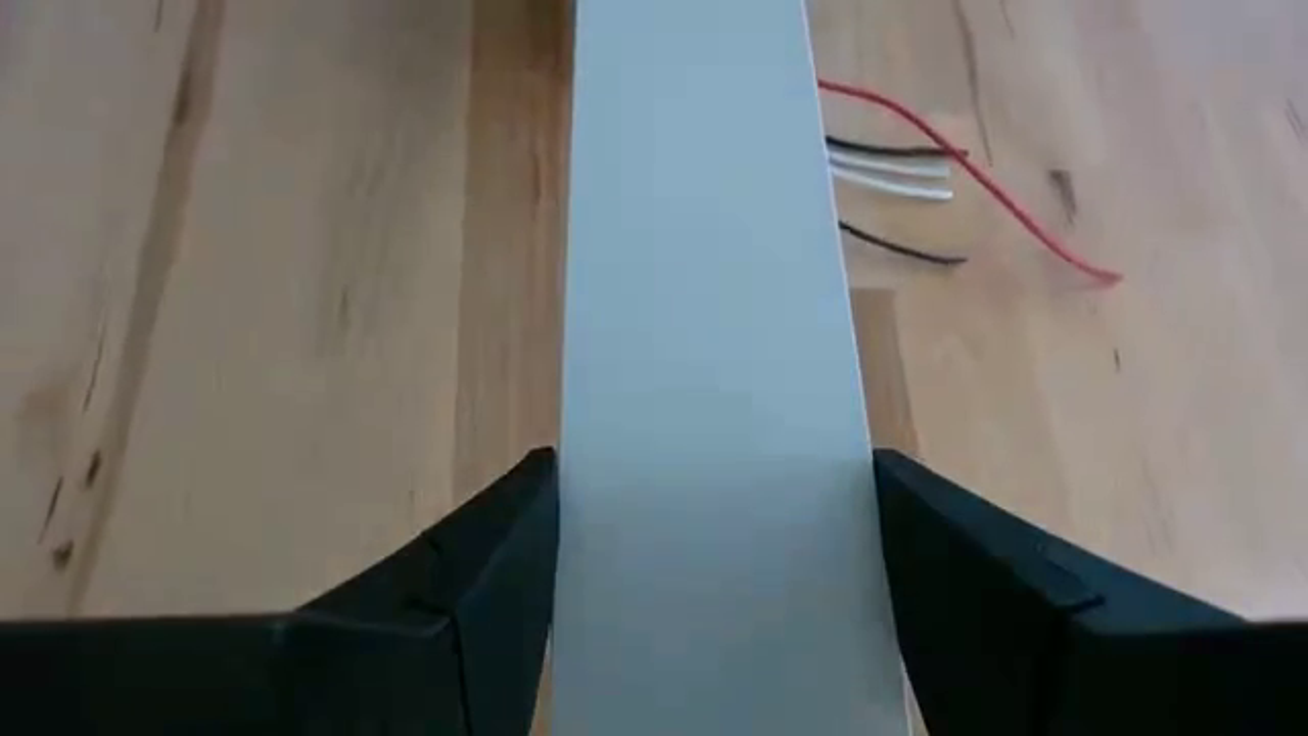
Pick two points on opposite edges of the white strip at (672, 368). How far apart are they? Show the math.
Actual size ≈ 4.4 cm
Edge pixels: (565, 368), (857, 368)
Apparent size = 857 − 565 = 292 px
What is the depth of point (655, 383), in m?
0.098
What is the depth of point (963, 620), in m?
0.076
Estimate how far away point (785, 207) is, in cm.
10.9
